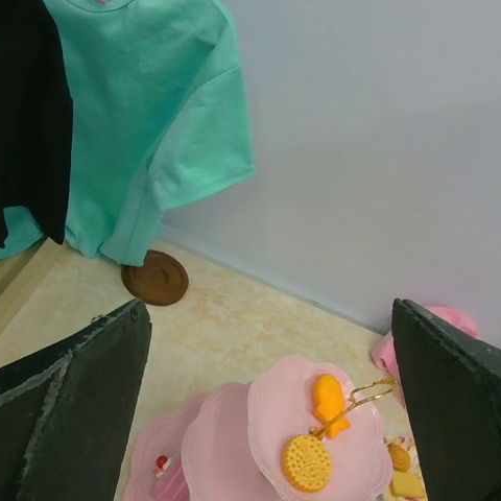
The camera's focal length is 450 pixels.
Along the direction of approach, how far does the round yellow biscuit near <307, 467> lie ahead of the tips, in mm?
26 mm
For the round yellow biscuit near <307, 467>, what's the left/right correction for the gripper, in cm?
3.2 cm to the right
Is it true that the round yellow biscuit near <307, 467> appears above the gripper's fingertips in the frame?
no
